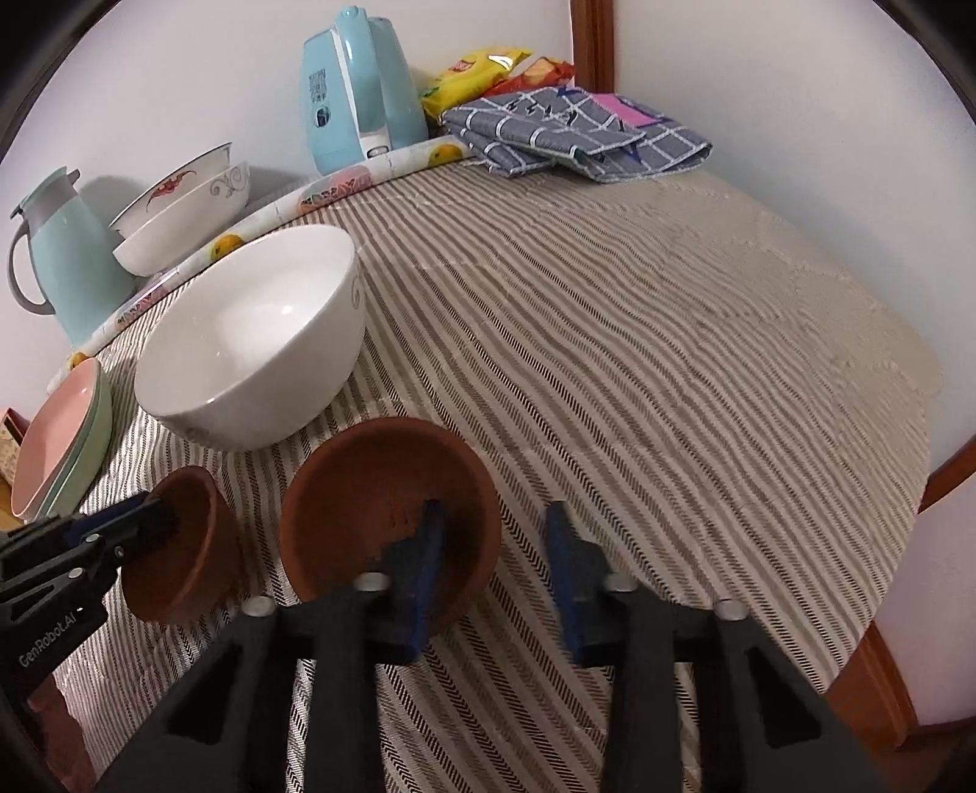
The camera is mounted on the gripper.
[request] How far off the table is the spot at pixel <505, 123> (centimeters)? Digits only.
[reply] 5.5
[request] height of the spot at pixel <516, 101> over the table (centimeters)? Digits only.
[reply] 6.7
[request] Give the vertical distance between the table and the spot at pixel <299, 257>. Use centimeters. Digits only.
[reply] 4.7
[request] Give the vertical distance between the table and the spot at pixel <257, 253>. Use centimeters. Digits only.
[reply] 5.4
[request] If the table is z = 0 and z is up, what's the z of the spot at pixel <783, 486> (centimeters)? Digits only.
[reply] 0.0
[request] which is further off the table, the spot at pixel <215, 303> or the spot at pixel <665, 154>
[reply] spot at pixel <215, 303>
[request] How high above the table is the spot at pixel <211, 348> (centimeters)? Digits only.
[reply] 2.8
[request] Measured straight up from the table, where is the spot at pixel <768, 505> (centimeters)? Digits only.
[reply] 0.0
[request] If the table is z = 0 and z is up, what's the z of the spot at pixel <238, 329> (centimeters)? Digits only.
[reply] 2.4
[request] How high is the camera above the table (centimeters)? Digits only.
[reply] 13.2
